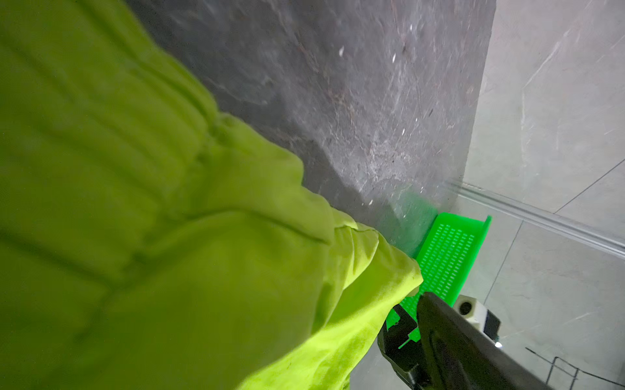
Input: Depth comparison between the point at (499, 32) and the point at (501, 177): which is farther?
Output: The point at (501, 177)
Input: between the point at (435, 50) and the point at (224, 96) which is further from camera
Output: The point at (435, 50)
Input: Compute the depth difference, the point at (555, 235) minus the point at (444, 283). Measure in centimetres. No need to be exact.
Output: 16 cm
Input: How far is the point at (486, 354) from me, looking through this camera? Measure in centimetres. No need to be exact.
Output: 6 cm
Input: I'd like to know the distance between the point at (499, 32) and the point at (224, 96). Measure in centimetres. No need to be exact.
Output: 43 cm
